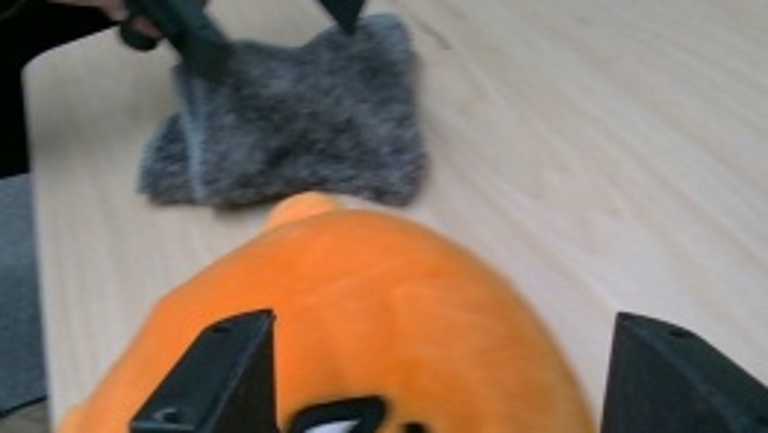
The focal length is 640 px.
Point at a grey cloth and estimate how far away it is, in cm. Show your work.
Position in the image: (304, 122)
Opposite edges: (183, 110), (416, 110)
Apparent span = 416 - 183 = 233 px
True span ≈ 12.1 cm
Depth = focal length * true span / apparent span = 640 * 12.1 / 233 = 33.2 cm
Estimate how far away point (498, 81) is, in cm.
36.6
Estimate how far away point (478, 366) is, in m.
0.13
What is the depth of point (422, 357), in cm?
12.8
